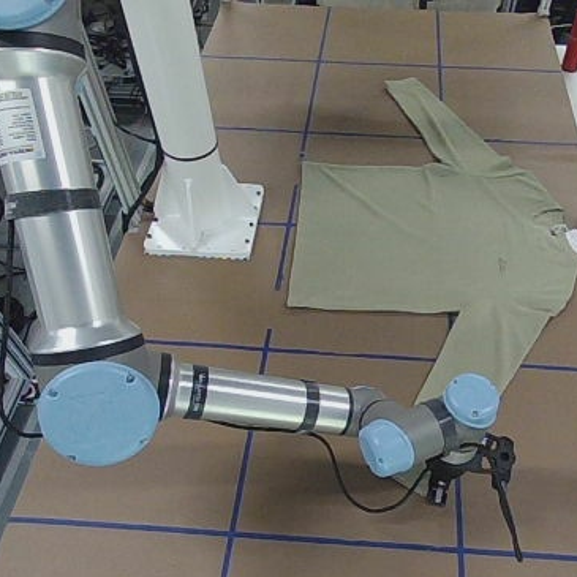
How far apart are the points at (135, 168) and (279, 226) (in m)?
0.360
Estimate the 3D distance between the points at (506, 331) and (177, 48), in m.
0.861
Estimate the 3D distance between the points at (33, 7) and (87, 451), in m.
0.411
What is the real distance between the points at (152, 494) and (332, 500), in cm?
32.8
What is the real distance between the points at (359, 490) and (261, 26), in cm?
178.8
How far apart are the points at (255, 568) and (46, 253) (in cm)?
62.4
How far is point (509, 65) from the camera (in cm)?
195.0
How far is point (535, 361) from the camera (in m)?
1.236
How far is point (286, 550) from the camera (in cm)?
100.3
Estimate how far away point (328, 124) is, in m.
1.729
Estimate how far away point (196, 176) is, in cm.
130.6
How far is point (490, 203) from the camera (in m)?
1.505
